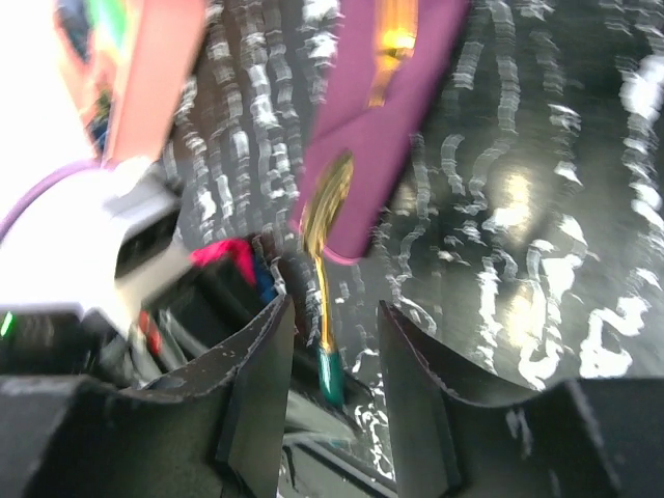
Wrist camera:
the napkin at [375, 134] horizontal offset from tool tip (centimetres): right by 3.1
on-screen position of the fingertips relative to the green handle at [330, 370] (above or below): above
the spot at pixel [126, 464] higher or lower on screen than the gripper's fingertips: lower
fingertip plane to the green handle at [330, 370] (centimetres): 1.7
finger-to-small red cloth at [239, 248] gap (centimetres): 35.8
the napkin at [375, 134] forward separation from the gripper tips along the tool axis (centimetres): 17.8
